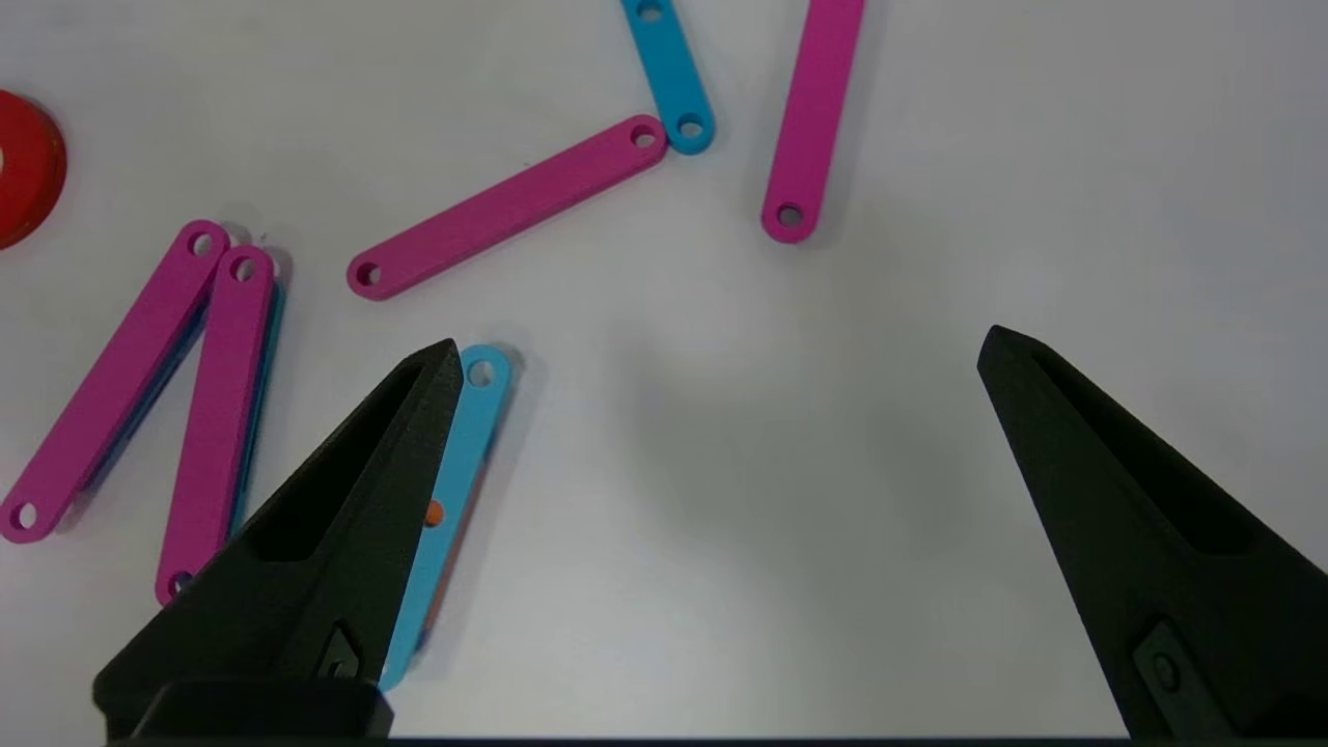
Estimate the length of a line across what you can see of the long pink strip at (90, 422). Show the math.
Physical span: about 12.9 cm
Opposite edges: (13, 540), (219, 227)
Span in the image = sqrt((219 - 13)^2 + (540 - 227)^2) = 375 px
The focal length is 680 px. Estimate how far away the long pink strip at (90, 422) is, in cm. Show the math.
Distance = focal length * physical span / span in the image = 680 * 12.9 / 375 = 23.4 cm
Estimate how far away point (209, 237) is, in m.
0.25
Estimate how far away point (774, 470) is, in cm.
23.2
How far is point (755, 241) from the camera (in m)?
0.25
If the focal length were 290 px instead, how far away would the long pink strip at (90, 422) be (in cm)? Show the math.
Distance = focal length * physical span / span in the image = 290 * 12.9 / 375 = 10.0 cm
